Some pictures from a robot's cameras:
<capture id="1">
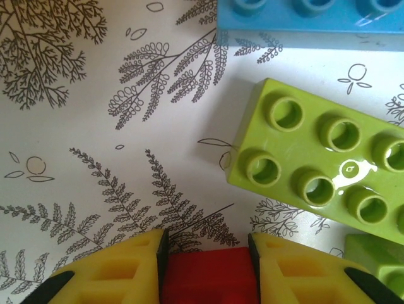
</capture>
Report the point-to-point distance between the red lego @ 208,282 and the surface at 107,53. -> Close to 82mm.
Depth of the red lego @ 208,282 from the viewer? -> It's 76mm away.
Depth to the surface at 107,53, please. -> 84mm, roughly.
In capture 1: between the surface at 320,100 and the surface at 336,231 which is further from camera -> The surface at 336,231 is farther.
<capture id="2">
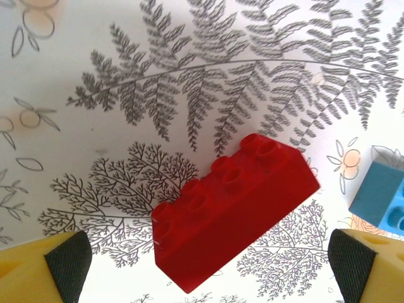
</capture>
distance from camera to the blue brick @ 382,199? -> About 125mm from the camera.
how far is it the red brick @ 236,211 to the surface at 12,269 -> 72mm
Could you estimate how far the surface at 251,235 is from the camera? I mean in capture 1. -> Around 91mm.
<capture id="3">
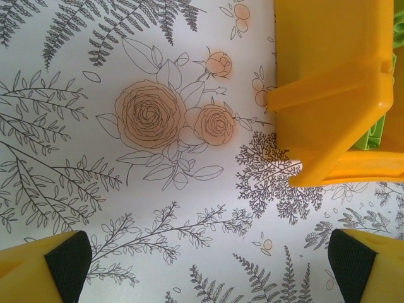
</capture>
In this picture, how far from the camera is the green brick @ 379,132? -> 169mm from the camera.
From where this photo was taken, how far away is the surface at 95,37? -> Approximately 129mm.
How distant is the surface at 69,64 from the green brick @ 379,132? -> 198mm
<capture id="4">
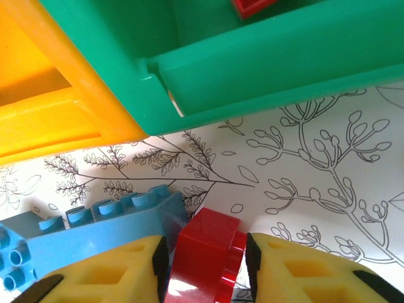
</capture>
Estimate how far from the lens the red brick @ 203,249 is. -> It's 88mm away.
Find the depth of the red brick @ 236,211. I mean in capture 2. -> Roughly 90mm from the viewpoint.
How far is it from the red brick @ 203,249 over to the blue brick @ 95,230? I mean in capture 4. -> The distance is about 47mm.
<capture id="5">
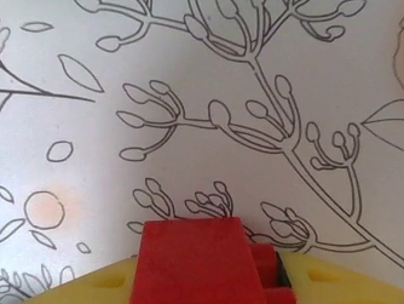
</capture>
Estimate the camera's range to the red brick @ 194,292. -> Roughly 70mm.
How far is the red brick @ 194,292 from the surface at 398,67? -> My estimate is 55mm.
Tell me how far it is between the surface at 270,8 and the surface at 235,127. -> Roughly 24mm.
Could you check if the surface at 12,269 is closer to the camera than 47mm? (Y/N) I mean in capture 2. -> N
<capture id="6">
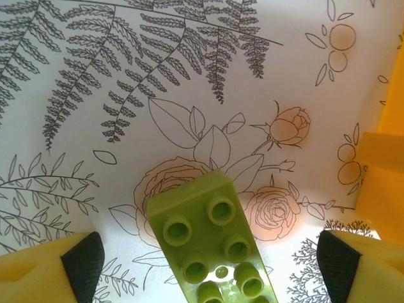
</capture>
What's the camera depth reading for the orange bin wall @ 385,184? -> The orange bin wall @ 385,184 sits about 105mm away.
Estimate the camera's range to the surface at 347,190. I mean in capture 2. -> The depth is 137mm.
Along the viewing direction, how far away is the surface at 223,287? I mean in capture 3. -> 154mm, roughly.
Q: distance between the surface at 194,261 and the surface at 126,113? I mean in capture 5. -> The distance is about 34mm.
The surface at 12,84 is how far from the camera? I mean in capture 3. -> Approximately 113mm.
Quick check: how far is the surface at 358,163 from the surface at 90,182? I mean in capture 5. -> Roughly 55mm in a straight line.
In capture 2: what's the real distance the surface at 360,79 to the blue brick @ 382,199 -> Roughly 62mm in a straight line.
